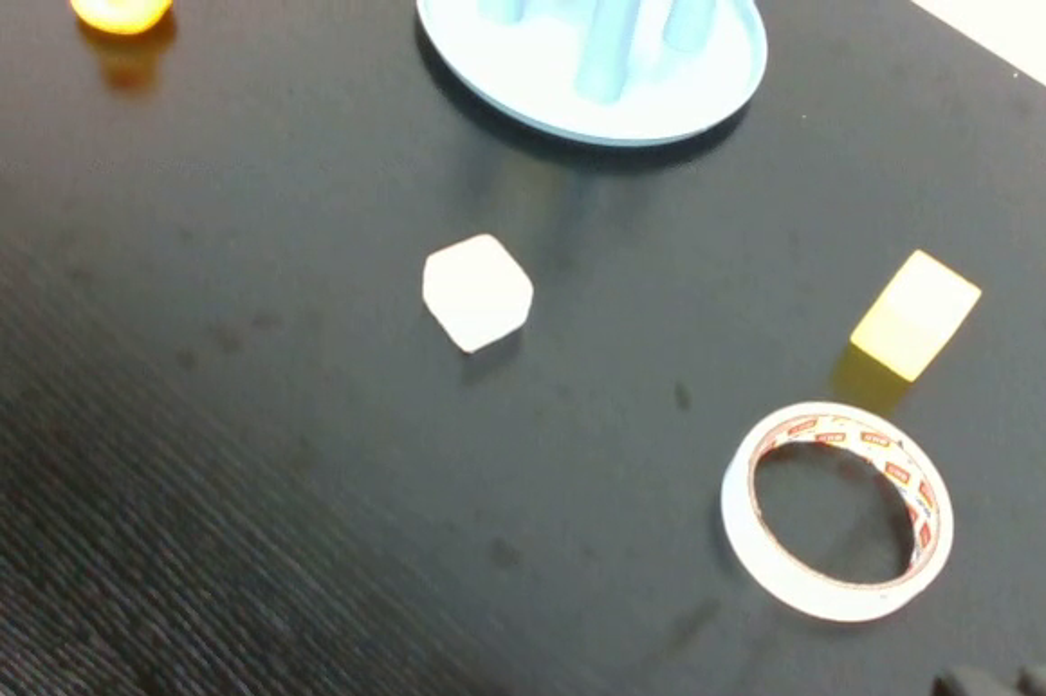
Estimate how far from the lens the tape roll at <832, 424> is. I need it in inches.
It's 18.8 in away.
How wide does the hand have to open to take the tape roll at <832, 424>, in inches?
Maybe 3.6 in.
